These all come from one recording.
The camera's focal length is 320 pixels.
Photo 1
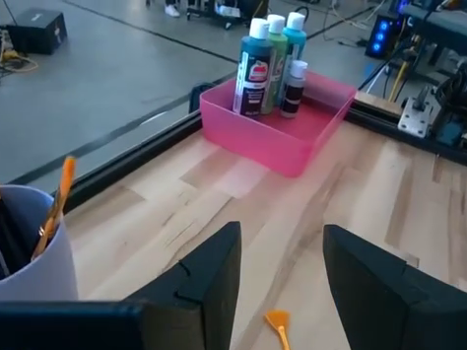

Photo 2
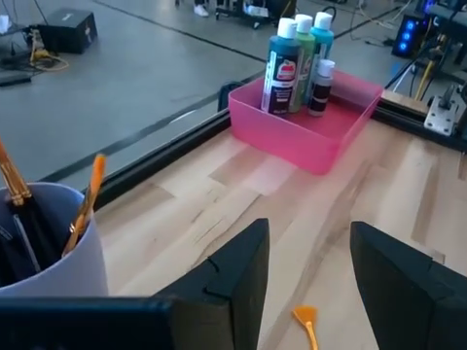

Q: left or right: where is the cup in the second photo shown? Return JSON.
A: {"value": "left"}
